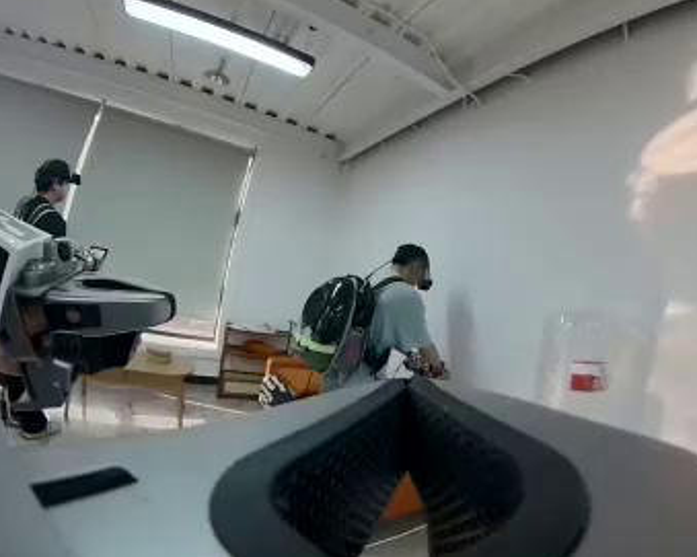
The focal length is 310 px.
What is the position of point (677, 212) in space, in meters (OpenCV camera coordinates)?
(1.231, -0.209, 0.754)

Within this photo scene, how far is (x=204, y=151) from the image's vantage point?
268.1 cm

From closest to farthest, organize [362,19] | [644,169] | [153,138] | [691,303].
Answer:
[691,303], [644,169], [362,19], [153,138]

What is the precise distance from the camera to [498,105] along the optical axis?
5.367 ft

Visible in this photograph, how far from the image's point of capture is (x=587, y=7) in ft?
3.060

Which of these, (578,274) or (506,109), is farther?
(506,109)

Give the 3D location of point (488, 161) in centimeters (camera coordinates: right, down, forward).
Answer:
(82.9, -70.1, 164.7)

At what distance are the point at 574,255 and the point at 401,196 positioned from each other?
56.86 inches

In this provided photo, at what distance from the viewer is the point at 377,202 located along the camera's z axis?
2.624 meters

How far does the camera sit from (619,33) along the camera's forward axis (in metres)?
0.933

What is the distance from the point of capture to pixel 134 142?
243.9 centimetres

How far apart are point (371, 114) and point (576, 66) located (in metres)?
1.729

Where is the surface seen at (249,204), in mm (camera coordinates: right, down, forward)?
(-931, -666, 2855)

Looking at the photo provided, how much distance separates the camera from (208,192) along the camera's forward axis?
2.730m

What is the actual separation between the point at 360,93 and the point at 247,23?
1.011 metres

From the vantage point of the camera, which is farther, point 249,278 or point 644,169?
point 249,278

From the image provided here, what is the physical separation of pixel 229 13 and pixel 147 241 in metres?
1.906

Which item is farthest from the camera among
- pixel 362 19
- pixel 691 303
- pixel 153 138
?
pixel 153 138

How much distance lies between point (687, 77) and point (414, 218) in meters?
1.830

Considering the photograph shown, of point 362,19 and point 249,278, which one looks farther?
point 249,278

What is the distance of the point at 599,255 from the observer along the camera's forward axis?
3.385 feet

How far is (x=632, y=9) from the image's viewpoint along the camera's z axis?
73.2 centimetres

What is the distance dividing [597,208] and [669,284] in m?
0.458
